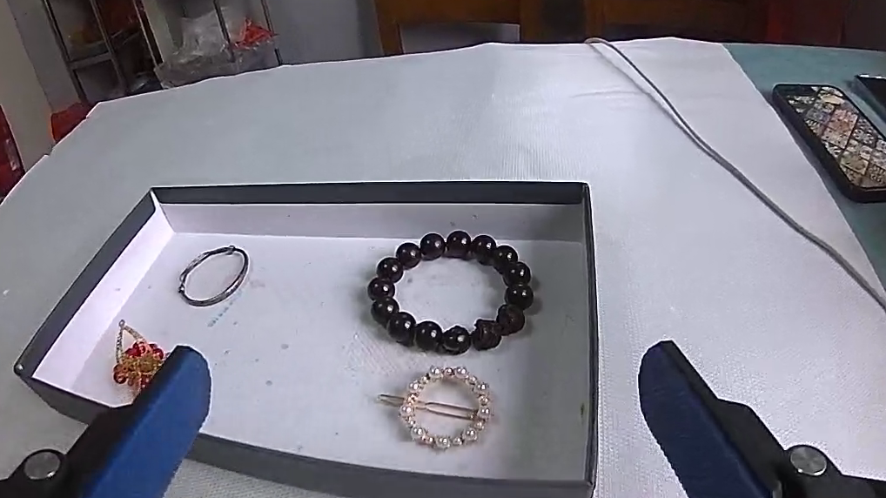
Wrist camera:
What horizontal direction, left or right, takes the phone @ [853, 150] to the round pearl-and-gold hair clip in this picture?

Left

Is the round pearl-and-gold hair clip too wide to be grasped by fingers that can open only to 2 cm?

Yes

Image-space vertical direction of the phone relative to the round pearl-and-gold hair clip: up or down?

Up

